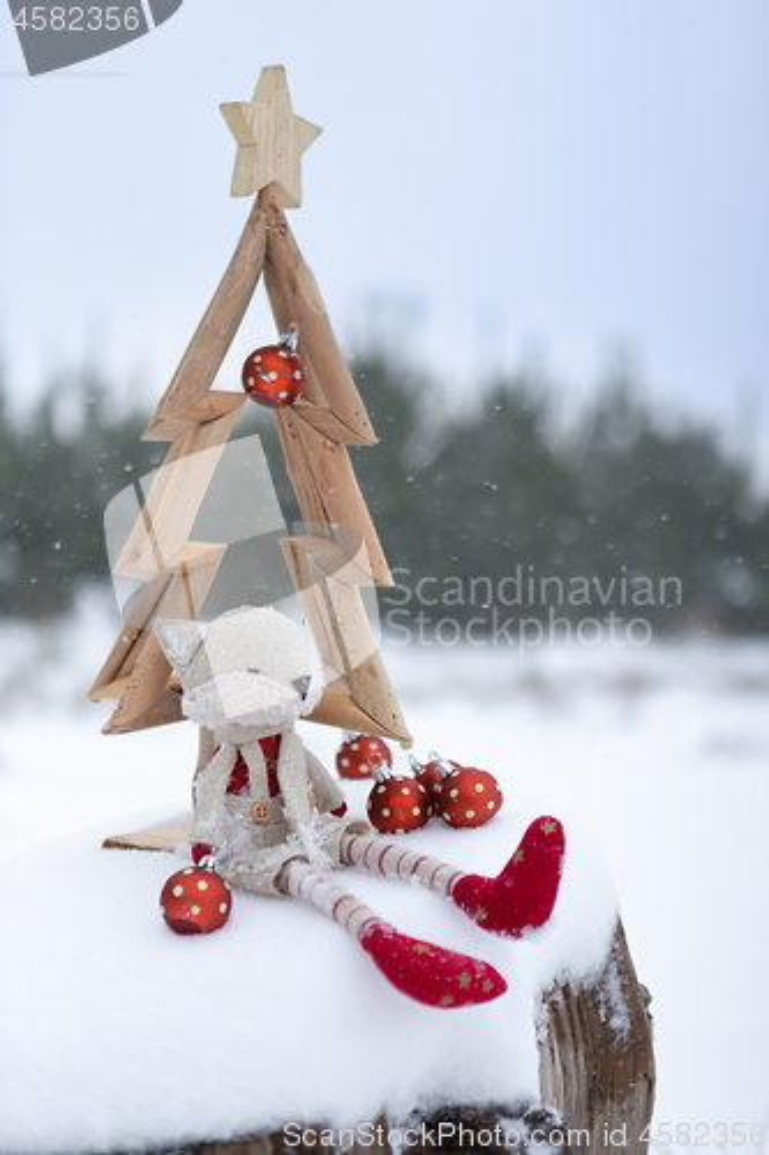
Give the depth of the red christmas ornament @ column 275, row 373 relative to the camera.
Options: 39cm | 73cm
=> 73cm
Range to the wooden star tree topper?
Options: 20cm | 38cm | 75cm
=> 75cm
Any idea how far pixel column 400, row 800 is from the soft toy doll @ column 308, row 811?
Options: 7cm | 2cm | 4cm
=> 7cm
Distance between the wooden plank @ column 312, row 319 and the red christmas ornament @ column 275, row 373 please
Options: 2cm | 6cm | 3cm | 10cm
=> 6cm
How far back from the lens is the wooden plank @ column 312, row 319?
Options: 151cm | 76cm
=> 76cm
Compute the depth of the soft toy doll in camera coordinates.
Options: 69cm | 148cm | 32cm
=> 69cm
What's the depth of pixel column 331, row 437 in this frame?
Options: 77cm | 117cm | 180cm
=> 77cm
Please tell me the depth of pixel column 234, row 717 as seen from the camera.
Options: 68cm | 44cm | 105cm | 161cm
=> 68cm
